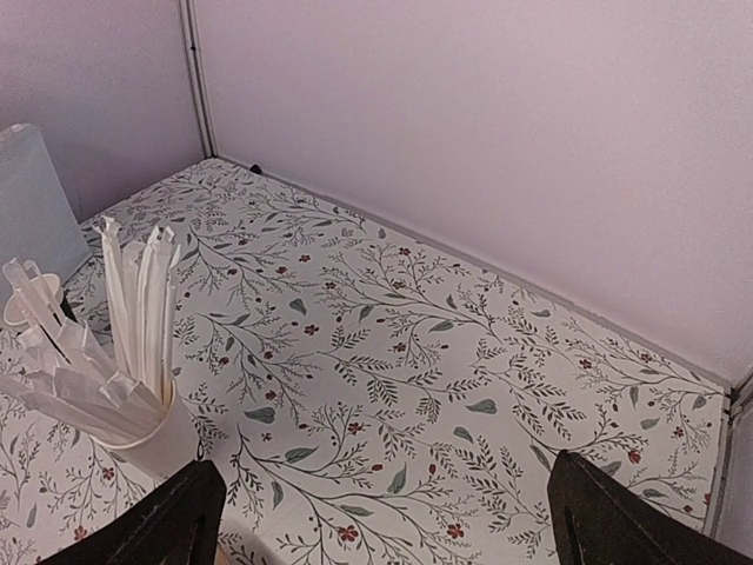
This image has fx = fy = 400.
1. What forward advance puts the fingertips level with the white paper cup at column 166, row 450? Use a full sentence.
The approach-axis offset between the TCP and the white paper cup at column 166, row 450 is 12.1 cm.
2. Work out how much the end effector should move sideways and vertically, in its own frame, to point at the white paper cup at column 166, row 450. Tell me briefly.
You'd move 16.6 cm to the left and 14.6 cm down.
